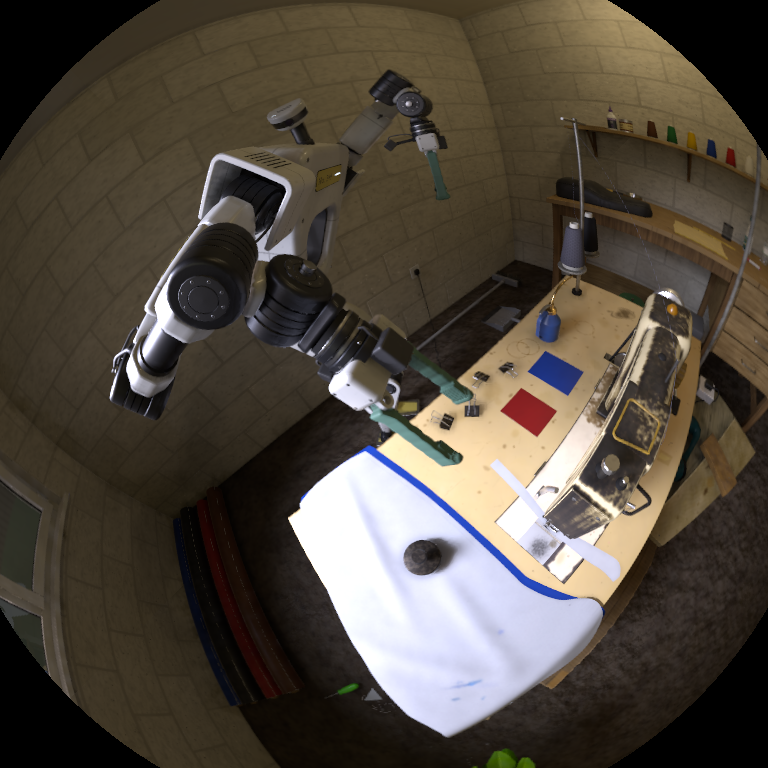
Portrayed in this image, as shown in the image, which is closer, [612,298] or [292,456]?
[612,298]

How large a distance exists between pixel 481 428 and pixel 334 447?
1174mm

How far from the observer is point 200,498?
1.549 metres

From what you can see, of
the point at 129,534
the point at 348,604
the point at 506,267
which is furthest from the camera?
the point at 506,267

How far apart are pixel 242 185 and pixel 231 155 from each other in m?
0.067

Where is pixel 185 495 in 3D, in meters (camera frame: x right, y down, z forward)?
(-1.445, 0.812, 1.456)

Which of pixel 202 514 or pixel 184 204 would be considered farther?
pixel 202 514

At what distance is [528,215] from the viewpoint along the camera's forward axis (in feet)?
5.989

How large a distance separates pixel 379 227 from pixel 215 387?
1329mm

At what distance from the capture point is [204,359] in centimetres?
119.8

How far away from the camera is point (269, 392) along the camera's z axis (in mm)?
1540

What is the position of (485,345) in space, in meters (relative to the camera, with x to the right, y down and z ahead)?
(0.680, -0.258, 1.695)

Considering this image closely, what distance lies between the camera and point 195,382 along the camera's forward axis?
121.7 centimetres

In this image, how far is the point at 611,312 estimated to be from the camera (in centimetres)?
58.5

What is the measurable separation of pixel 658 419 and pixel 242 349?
1.574 meters

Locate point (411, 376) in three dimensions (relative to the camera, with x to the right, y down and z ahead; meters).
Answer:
(0.178, -0.048, 1.723)

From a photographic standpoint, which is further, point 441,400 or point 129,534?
point 129,534

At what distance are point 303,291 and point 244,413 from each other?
1.530m

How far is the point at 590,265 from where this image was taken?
1.592m

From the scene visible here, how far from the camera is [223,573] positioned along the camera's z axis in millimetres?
1088

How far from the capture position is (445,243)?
1739 millimetres

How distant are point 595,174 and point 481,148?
90.4 cm

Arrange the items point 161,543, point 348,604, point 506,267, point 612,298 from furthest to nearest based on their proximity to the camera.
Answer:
1. point 506,267
2. point 161,543
3. point 612,298
4. point 348,604
